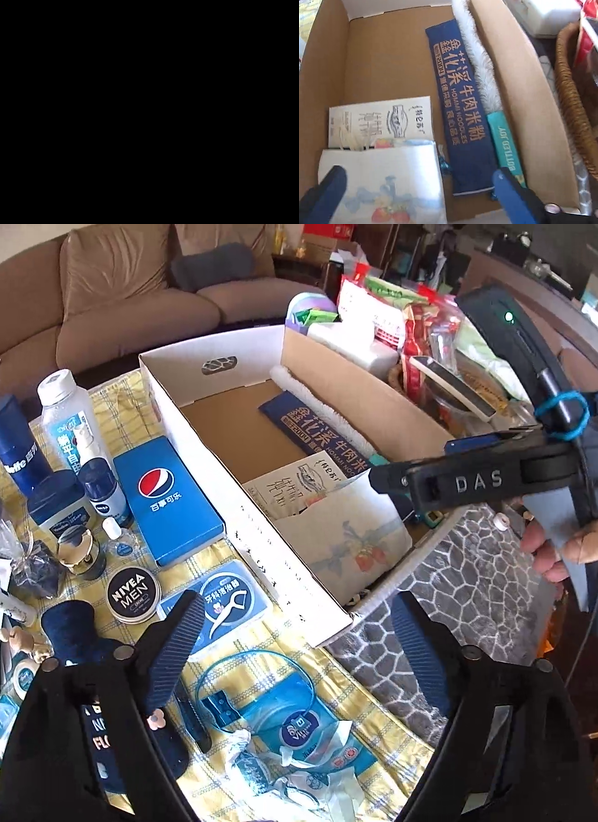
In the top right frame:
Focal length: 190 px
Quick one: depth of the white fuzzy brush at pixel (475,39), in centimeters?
Maybe 27.2 centimeters.
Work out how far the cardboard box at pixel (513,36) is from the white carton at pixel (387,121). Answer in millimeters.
Approximately 183 millimeters.
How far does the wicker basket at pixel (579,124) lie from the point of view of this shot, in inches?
The wicker basket at pixel (579,124) sits about 6.8 inches away.
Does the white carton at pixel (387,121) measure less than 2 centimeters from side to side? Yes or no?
no
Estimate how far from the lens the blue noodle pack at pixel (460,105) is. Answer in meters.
0.250 meters from the camera.
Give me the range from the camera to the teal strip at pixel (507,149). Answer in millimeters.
About 219 millimeters.
